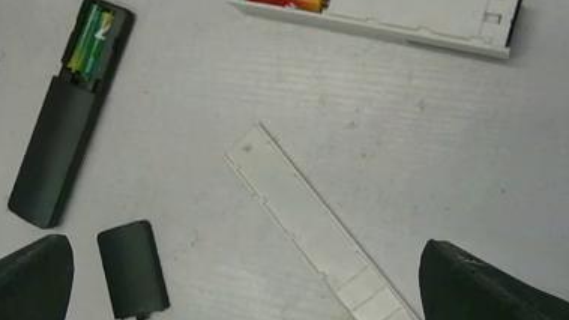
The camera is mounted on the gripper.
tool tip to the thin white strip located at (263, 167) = 19.0 centimeters
